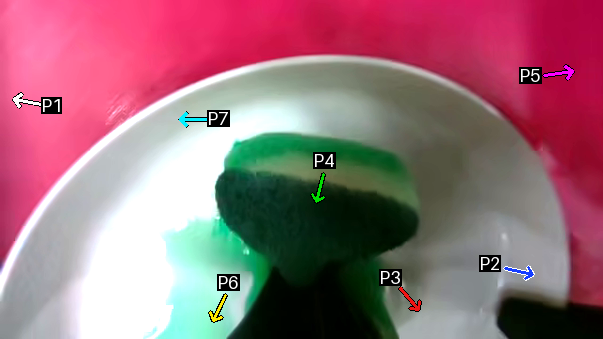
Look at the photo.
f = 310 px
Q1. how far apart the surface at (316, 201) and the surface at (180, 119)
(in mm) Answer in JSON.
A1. {"estimate_mm": 44}

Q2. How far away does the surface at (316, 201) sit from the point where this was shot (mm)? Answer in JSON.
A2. {"estimate_mm": 84}

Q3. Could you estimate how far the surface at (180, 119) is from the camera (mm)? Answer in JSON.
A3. {"estimate_mm": 85}

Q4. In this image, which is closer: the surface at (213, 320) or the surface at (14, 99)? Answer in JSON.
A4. {"estimate": "surface at (14, 99)"}

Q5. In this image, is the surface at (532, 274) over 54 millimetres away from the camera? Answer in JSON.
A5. {"estimate": true}

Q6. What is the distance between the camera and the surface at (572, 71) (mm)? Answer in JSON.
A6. {"estimate_mm": 120}

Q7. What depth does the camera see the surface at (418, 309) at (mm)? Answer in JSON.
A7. {"estimate_mm": 125}

